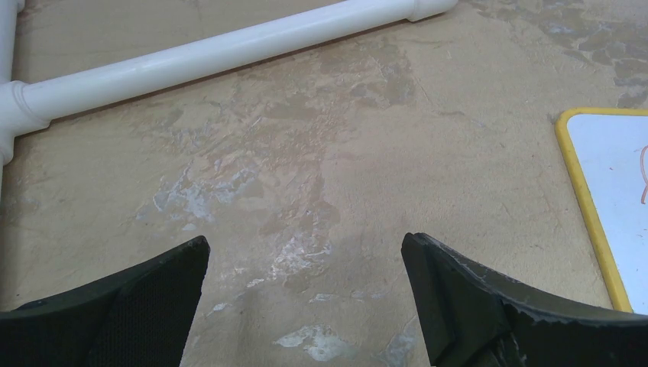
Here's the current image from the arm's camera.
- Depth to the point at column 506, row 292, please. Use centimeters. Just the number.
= 8.2
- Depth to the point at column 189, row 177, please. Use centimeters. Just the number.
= 21.6
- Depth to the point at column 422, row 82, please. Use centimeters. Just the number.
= 25.3
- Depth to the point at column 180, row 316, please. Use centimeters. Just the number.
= 11.7
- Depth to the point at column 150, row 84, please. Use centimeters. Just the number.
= 23.8
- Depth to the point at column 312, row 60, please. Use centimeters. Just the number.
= 26.8
